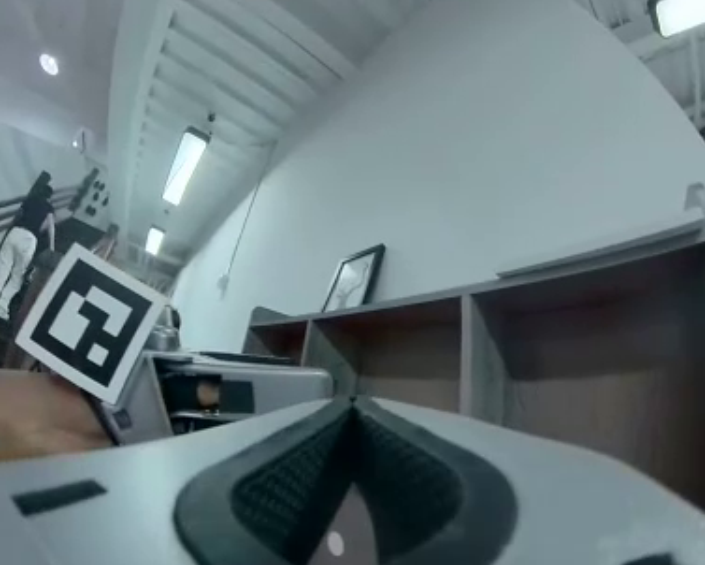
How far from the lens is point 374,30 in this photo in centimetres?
120.6

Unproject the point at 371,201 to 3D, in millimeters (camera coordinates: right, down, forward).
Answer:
(53, -228, 767)

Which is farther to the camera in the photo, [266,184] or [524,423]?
[266,184]

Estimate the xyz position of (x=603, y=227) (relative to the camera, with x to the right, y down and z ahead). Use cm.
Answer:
(34.3, -7.0, 30.7)

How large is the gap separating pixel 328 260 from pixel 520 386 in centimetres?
61.3

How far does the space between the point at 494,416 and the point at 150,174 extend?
3587 mm

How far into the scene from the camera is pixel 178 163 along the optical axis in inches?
76.02

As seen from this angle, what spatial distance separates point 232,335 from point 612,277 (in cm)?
134.4

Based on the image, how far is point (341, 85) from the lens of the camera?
55.60 inches

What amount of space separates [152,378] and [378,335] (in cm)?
45.9

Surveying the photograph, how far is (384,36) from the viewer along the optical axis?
1.228 metres

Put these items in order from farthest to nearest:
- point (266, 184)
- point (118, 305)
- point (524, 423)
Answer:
1. point (266, 184)
2. point (524, 423)
3. point (118, 305)

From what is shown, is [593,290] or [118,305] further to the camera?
[593,290]

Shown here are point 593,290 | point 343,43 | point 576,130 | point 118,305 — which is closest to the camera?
point 118,305

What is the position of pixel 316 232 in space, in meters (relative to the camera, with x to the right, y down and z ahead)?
(-0.122, -0.169, 0.949)

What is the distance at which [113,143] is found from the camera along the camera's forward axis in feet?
6.271

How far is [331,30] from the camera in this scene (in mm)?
1190

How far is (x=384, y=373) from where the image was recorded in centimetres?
51.9

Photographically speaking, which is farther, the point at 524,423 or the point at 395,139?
the point at 395,139

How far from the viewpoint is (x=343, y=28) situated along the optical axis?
1213 mm

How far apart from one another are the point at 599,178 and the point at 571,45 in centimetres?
36.8

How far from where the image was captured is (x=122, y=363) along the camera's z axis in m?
0.118

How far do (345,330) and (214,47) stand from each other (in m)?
2.022
